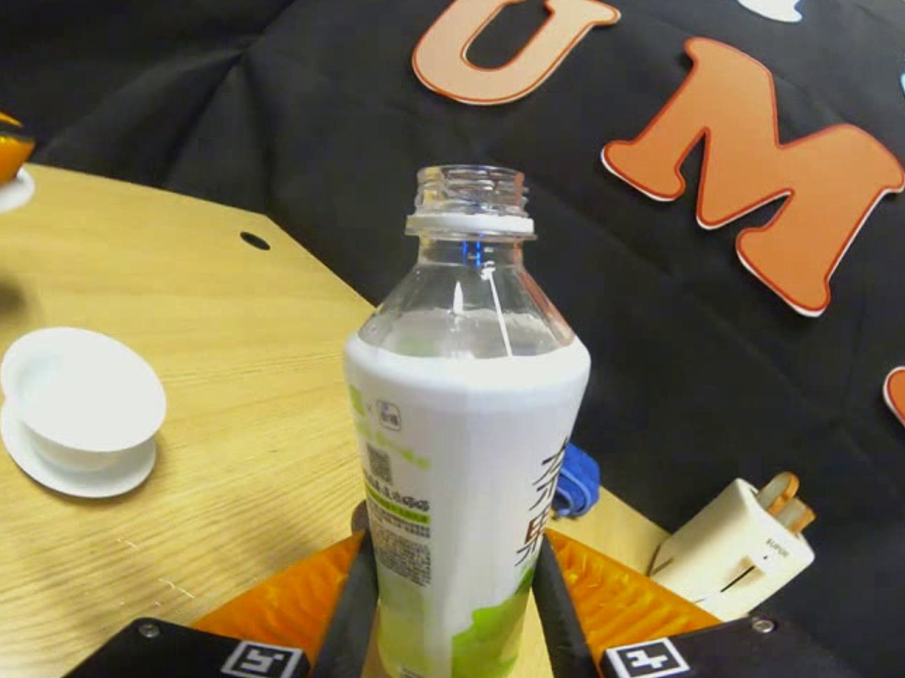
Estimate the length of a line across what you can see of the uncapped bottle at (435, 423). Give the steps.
True size ~ 4.2 cm
Endpoints: (352, 402), (561, 456)
Size in the image = sqrt((561 - 352)**2 + (456 - 402)**2) = 216 px
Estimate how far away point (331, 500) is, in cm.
26.2
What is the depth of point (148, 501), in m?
0.177
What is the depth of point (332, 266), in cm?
68.4
